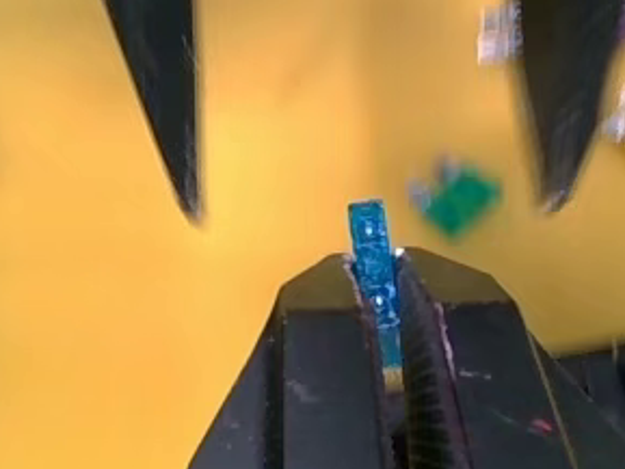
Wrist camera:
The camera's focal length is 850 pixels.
Q: Is the teal fuse at pixel column 368, row 236 nearer to the camera than point column 301, row 426, or the other way round?
A: point column 301, row 426
Q: Do you think point column 299, row 318 or point column 329, row 31 is closer to the camera?
A: point column 299, row 318
Q: Can you tell how far point column 355, row 357 is from the camera in cm? Roughly is fine. Leave out the unit.
A: 7
Q: Out of point column 1, row 145 and point column 280, row 370, which one is the farther away?
A: point column 1, row 145
Q: What is the depth value of point column 340, row 394 in cm? Roughly is fine. Leave out the unit.
A: 7
Q: Between the teal fuse at pixel column 368, row 236 and point column 280, row 370, how far is it in cm? Roughly is fine. Leave out the unit.
A: 3
Q: Estimate how far point column 340, row 394 lies from point column 299, row 318 in the physical scene. [cm] Roughly is fine. Leave out the unit.
A: 1
Q: Work out how far point column 329, row 31 is from point column 1, row 145. [cm] Roughly is fine. Leave out the unit.
A: 10
